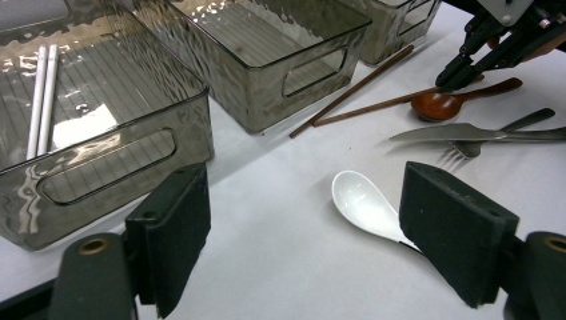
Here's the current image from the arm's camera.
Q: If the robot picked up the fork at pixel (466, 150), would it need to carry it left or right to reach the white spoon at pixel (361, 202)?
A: left
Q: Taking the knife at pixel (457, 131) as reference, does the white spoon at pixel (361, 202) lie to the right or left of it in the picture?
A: left
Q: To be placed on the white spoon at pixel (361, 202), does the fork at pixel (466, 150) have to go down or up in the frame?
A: down
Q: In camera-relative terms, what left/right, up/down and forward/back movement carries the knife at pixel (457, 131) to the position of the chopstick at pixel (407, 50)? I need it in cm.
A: 1 left; 12 up; 10 forward
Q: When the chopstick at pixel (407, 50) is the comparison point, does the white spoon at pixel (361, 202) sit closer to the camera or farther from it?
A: closer
